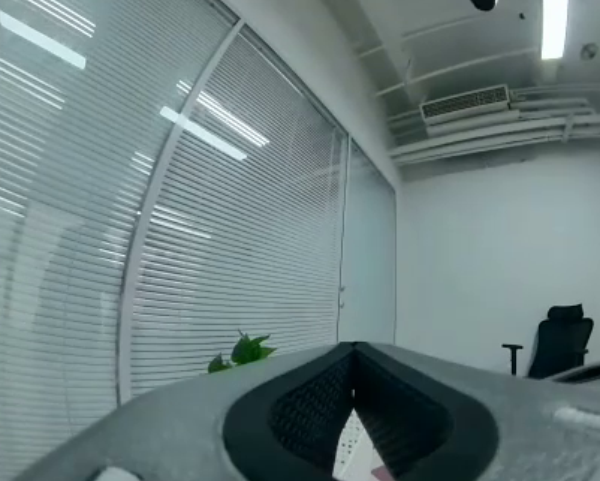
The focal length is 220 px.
How much farther into the scene does the surface at x=395, y=101 lie than the surface at x=288, y=129? Measure in metres.
About 1.15 m.
How much farther into the scene does the surface at x=501, y=138 lie than the surface at x=273, y=110? Measure in metres.
About 0.49 m.
How much farther into the scene does the surface at x=531, y=363 lie than the surface at x=184, y=126? Measure in metres.
About 0.44 m.
Estimate the camera's range to the surface at x=436, y=113. Measure in metres.
About 1.75 m.
Please estimate how far the surface at x=288, y=129 lies from the surface at x=184, y=126. Measure in metres.
About 0.57 m.
how far away is the surface at x=501, y=138 from the surface at x=436, y=113
Measure in metres.
About 0.77 m.
